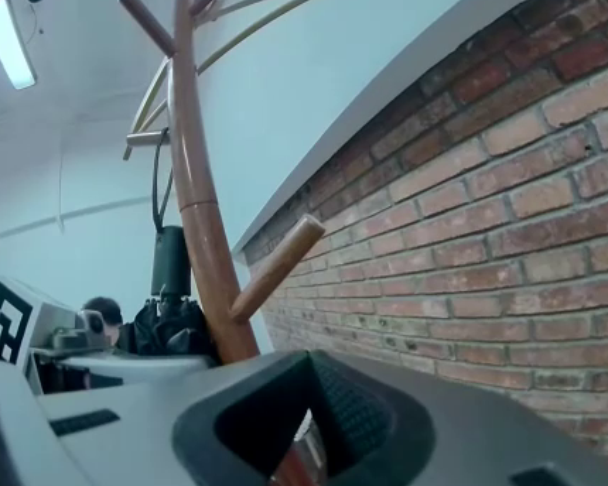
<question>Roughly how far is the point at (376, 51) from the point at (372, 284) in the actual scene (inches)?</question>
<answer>22.6in</answer>
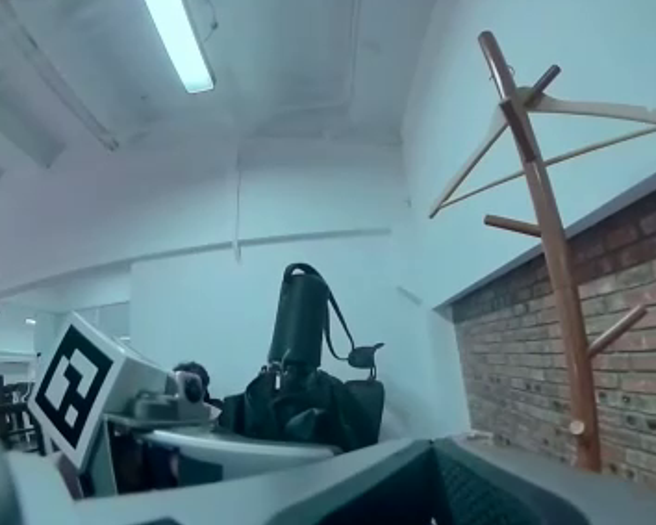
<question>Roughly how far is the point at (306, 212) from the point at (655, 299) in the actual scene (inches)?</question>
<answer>90.5in</answer>
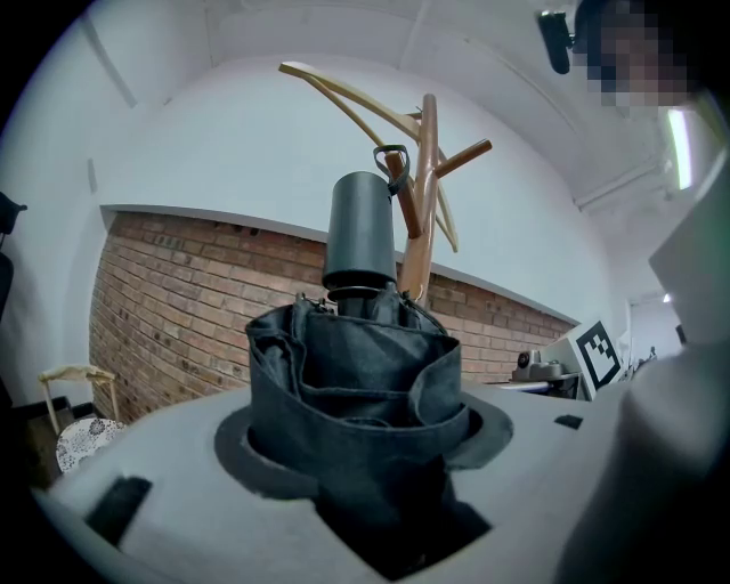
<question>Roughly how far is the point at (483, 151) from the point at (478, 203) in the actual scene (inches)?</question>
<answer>22.4in</answer>
